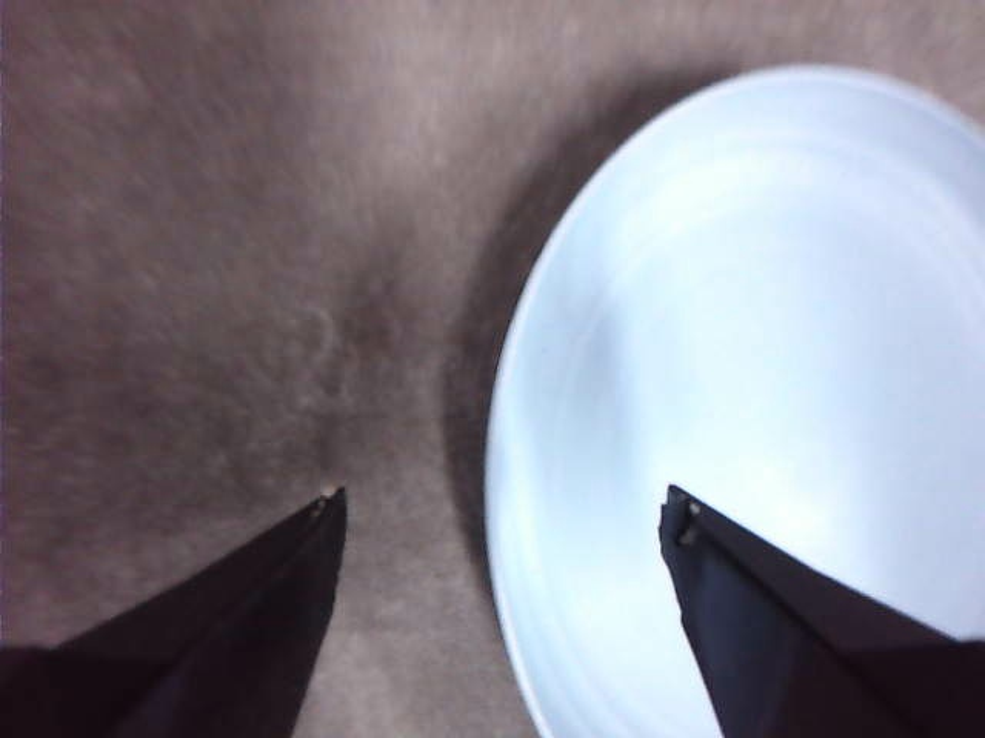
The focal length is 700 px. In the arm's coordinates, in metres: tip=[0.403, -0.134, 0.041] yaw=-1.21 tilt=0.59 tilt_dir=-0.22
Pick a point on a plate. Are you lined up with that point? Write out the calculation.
Plate: at (747, 329)
Going straight down, the gripper lands at: (461, 503)
Gap right in the picture ≈ 0.077 m
Gap up in the picture ≈ 0.043 m
Picture right, in the arm's axes = (cos(yaw), sin(yaw)) = (cos(-1.21), sin(-1.21)) = (0.353, -0.936)
Picture up, in the arm's axes = (-sin(yaw), cos(yaw)) = (0.936, 0.353)
Move = gap right · picture right + gap up · picture up = 0.077 · (0.353, -0.936) + 0.043 · (0.936, 0.353) = (0.067, -0.057) m
New position = tip + move = (0.403, -0.134) + (0.067, -0.057) = (0.470, -0.191) m
Length of the move = √(0.067² + (-0.057)²) = 0.088 m
Lined up (within 0.02 m)? 0.088 ≥ 0.02, so no
